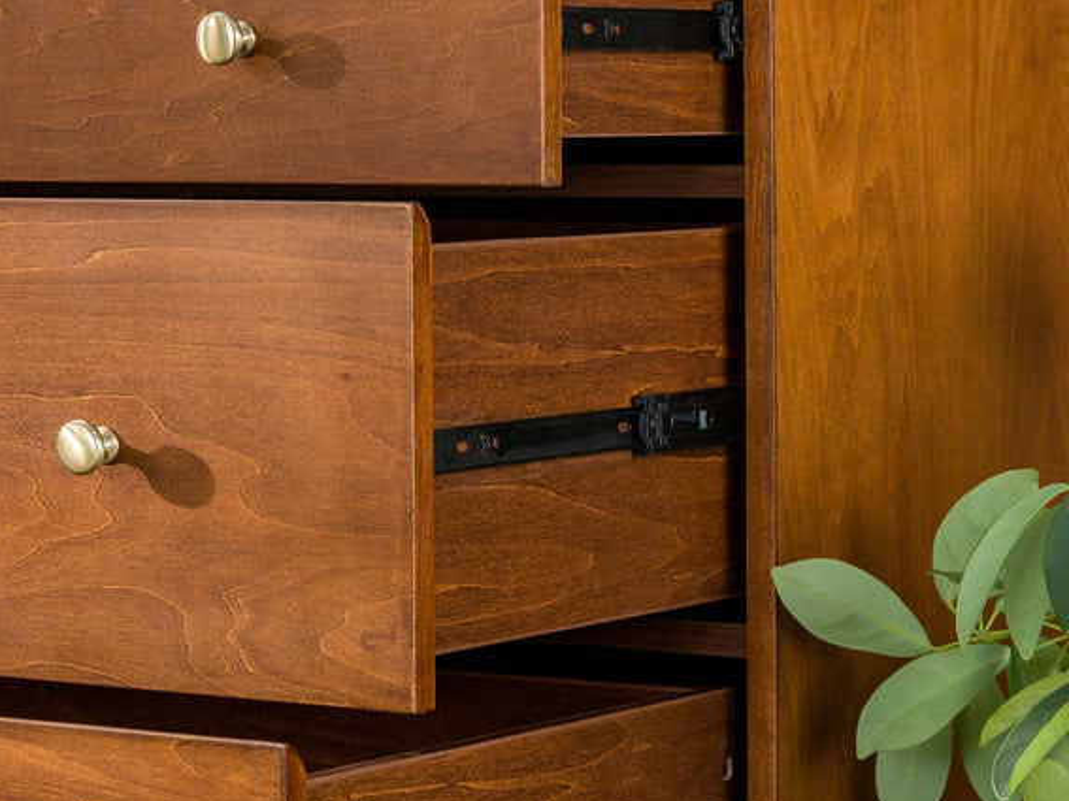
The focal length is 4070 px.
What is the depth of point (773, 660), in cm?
229.3
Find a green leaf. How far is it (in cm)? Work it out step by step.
Pixel: (849, 607)
Opposite edges: (772, 570), (928, 647)
Apparent size = sqrt((928 - 772)**2 + (647 - 570)**2) = 174 px
Real size ~ 9.5 cm
Distance from the camera = focal length * real size / apparent size = 4070 * 9.5 / 174 = 222.2 cm
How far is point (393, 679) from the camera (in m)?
2.071
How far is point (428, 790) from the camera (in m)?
2.104
